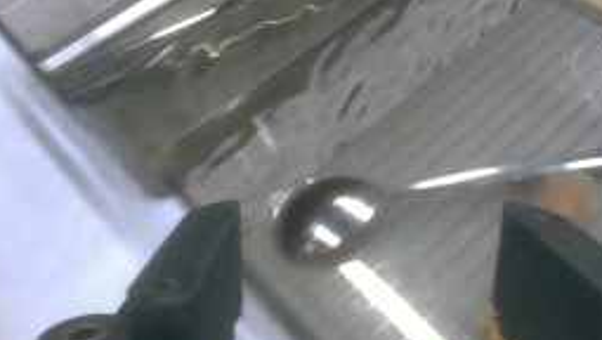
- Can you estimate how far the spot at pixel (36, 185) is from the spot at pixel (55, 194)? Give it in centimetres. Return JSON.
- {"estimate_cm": 1.4}
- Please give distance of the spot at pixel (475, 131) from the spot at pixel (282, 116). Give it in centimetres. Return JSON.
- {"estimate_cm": 10.5}
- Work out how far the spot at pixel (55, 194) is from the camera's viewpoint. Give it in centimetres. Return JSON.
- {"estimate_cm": 27.3}
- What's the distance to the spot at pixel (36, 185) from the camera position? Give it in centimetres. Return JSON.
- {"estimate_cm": 27.8}
